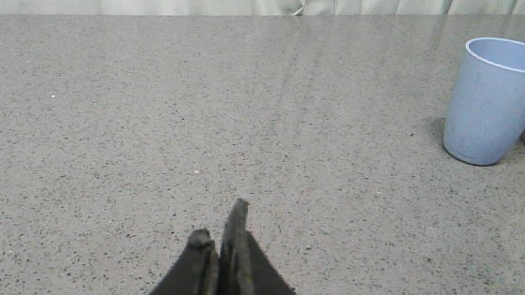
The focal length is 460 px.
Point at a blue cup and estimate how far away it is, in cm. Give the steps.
Position in the image: (484, 124)
Edges: (475, 164), (506, 40)
Span in pixels = √((506 - 475)² + (164 - 40)²) = 128 px
True span ≈ 12.2 cm
Distance = focal length × true span / span in pixels = 460 × 12.2 / 128 = 43.8 cm
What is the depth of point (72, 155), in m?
0.435
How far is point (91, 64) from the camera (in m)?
0.604
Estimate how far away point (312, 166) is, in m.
0.442
